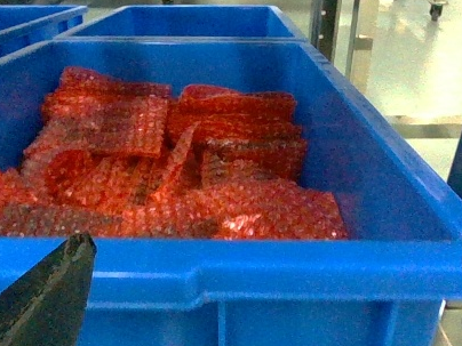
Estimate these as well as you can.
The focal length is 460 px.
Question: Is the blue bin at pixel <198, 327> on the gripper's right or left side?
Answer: left

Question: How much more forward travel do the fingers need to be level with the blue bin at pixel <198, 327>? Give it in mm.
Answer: 43

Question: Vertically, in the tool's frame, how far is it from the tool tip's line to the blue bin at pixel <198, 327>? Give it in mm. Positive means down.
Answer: +80

